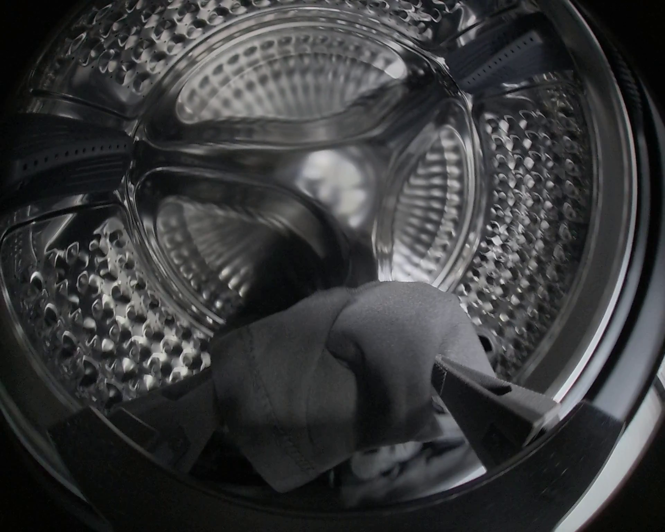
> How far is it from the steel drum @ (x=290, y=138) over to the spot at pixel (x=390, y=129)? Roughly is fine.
0.11 m or so.
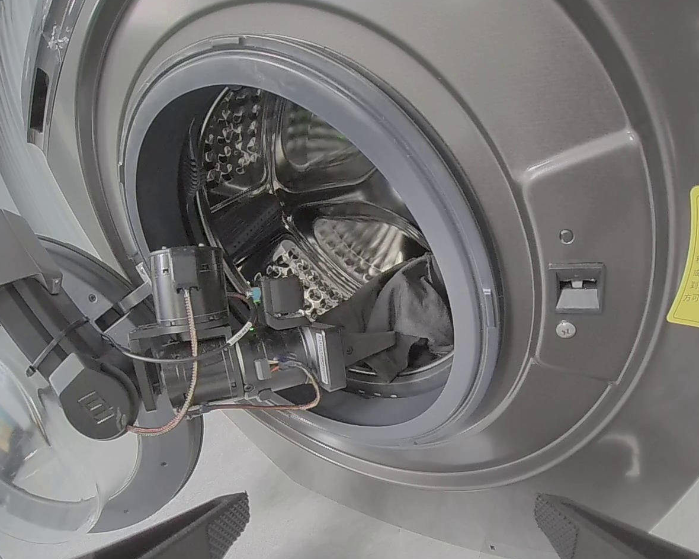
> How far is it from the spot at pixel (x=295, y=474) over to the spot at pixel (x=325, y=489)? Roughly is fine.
0.07 m or so.
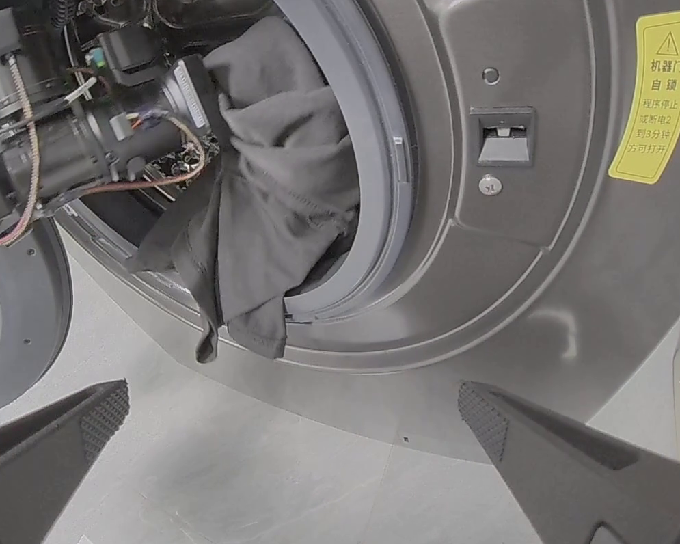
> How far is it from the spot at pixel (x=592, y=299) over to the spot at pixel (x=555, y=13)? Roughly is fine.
0.13 m or so.
